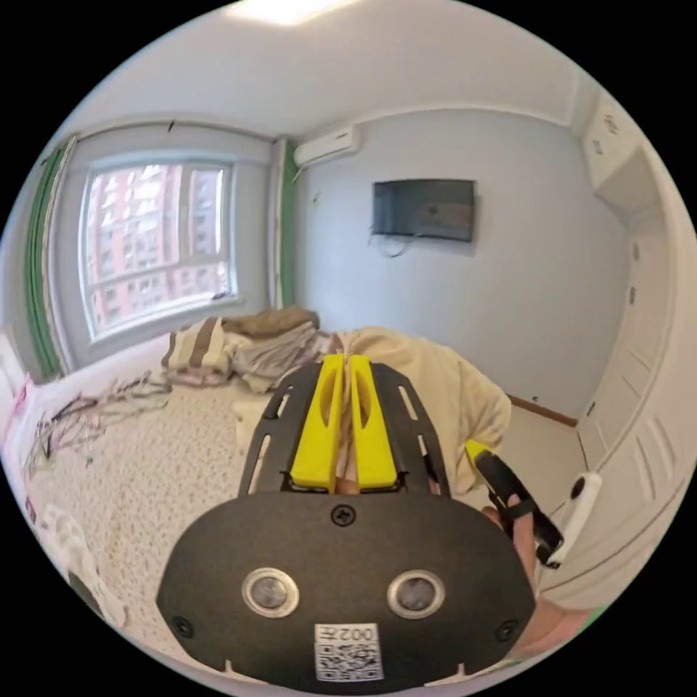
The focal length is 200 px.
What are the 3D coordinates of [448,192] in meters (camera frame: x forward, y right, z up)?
(1.187, 0.751, 1.270)

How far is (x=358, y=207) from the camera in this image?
1.746 metres

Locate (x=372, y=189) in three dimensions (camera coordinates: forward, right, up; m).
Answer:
(1.529, 0.198, 1.543)

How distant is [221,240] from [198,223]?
0.366m

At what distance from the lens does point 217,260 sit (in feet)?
6.474

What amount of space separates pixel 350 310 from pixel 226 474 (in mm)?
2061

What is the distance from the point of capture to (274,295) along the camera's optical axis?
7.977 ft

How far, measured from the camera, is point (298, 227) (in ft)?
7.444

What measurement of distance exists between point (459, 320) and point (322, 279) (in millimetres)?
1590

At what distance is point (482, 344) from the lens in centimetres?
159.9

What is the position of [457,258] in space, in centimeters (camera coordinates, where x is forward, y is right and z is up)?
(145.4, 86.9, 79.9)

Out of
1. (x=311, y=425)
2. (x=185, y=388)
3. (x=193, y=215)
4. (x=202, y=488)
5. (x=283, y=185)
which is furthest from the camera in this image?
(x=283, y=185)

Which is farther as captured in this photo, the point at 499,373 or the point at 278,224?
the point at 278,224

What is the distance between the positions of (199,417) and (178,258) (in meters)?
2.093

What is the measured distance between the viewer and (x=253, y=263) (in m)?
2.214

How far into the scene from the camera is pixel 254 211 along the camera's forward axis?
6.346 feet

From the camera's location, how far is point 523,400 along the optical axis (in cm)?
154.7

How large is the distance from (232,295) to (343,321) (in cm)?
139.5

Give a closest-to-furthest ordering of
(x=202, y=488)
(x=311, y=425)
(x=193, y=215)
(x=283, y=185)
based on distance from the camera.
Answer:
(x=311, y=425) < (x=202, y=488) < (x=193, y=215) < (x=283, y=185)

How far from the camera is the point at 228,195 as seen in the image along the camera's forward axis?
67.22 inches

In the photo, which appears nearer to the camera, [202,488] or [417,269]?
[202,488]

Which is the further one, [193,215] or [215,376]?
[193,215]

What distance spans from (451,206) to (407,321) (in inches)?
43.52
